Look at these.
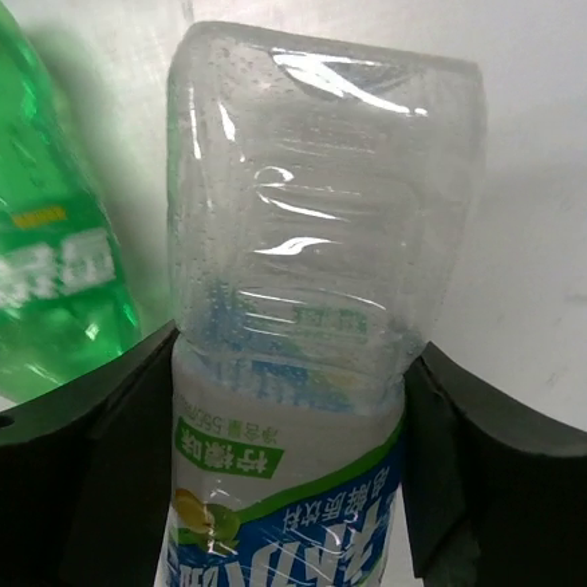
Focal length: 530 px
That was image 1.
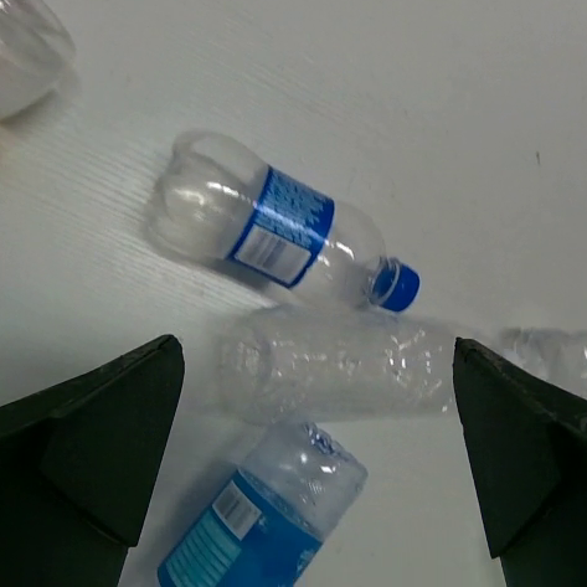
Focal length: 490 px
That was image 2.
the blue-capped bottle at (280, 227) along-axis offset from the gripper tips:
9.9 centimeters
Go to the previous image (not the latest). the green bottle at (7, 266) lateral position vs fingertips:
left: 7.6 centimeters
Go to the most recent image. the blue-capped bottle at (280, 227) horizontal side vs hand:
left
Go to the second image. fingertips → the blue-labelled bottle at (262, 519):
13.7 centimeters
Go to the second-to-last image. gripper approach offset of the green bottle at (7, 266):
0.8 centimeters
